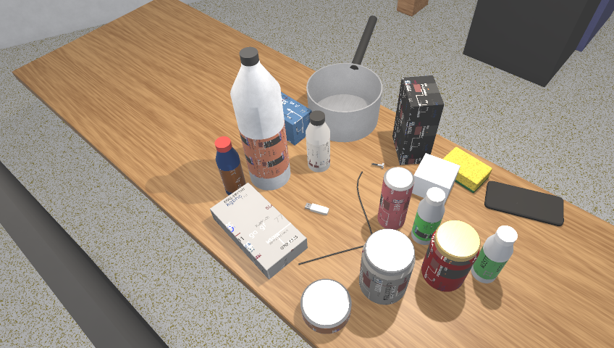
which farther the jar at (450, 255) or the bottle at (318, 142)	The bottle.
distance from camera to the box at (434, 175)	0.826 metres.
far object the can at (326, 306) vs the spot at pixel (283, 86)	The spot at pixel (283, 86).
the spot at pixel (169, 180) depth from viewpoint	0.924 metres.
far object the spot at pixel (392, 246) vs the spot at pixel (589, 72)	The spot at pixel (589, 72).
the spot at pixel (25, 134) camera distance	2.241 metres.
